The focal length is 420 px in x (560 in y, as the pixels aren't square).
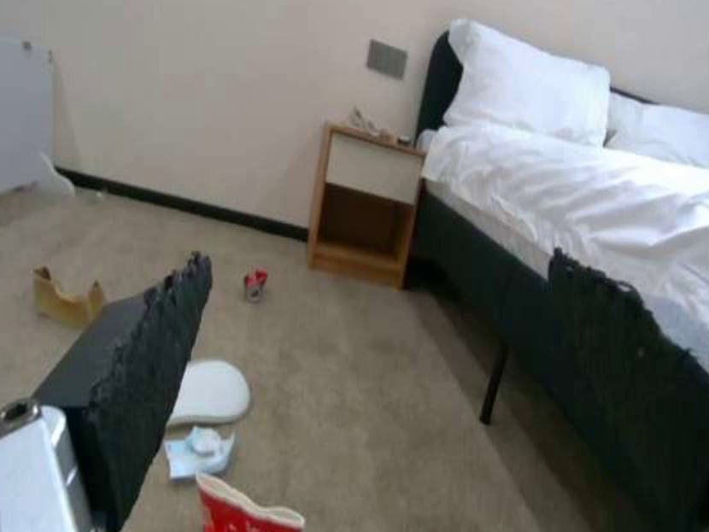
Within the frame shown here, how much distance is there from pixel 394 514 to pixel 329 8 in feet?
5.164

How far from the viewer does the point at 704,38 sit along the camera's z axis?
2029mm

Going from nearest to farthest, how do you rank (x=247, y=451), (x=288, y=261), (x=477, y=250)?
(x=247, y=451)
(x=477, y=250)
(x=288, y=261)

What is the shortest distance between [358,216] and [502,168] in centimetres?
72.8

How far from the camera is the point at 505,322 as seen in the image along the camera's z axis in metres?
1.089

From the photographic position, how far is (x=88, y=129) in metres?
1.757

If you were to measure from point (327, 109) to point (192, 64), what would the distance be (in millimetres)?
589

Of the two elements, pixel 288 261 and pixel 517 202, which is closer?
pixel 517 202

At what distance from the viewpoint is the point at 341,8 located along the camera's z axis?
1801mm

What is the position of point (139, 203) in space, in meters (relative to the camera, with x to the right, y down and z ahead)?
(-0.942, -0.205, 1.814)

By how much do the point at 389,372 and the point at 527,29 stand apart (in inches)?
57.52

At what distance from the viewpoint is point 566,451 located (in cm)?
106.2

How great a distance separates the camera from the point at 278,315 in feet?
4.240

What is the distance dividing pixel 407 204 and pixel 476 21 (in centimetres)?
69.0

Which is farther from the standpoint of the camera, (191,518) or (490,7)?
(490,7)

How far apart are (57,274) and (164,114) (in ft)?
2.691

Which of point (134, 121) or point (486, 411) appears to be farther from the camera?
point (134, 121)

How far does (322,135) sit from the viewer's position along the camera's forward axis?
189.6 centimetres

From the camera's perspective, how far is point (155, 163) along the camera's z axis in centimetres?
181.9

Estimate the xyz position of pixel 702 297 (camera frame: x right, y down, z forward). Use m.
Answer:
(0.467, 0.032, 0.561)

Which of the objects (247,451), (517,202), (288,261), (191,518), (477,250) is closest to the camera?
(191,518)

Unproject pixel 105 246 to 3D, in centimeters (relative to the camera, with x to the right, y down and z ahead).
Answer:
(-83.1, -4.9, 137.6)

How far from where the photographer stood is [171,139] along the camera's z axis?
1808mm
